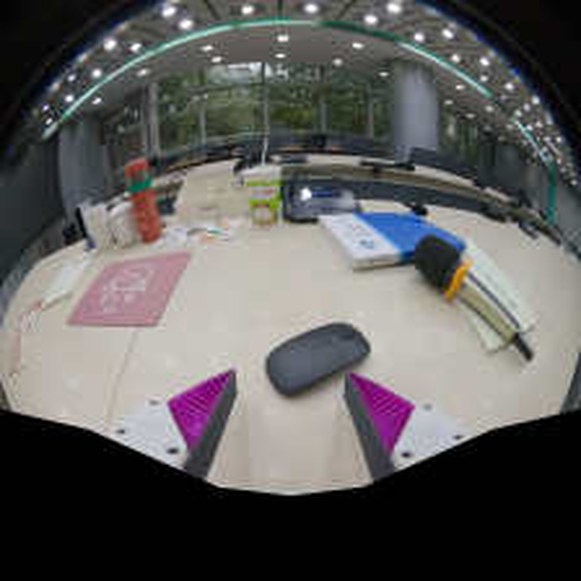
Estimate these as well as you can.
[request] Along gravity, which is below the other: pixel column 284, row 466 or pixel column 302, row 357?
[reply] Pixel column 284, row 466
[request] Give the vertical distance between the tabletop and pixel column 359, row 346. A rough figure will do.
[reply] 20 millimetres
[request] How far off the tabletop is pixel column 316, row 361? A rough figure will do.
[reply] 20 millimetres
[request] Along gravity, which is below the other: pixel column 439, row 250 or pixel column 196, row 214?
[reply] Pixel column 196, row 214
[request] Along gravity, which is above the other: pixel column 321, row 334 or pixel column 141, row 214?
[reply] Pixel column 141, row 214
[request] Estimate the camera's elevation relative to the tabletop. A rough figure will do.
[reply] 205 millimetres
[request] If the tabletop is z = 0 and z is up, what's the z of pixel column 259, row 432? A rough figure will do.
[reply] 0 millimetres
